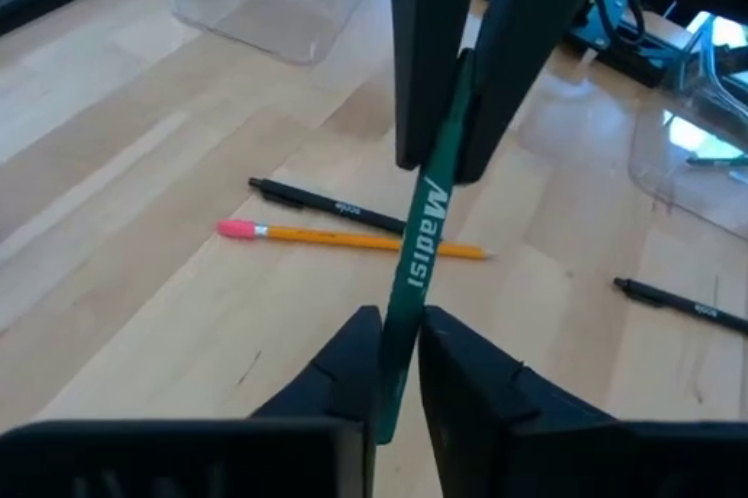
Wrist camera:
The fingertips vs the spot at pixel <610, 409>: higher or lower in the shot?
higher
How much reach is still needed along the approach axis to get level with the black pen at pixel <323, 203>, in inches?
9.2
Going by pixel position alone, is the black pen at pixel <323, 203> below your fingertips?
no
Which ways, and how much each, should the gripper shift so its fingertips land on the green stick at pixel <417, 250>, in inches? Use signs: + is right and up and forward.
[0.1, 0.9, -0.2]
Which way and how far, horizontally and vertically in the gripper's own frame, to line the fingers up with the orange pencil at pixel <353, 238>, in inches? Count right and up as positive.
[-0.5, -1.9]
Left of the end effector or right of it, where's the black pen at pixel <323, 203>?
left
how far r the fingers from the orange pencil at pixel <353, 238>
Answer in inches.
8.8
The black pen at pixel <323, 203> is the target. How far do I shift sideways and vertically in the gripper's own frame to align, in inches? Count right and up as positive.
[-1.4, -1.0]
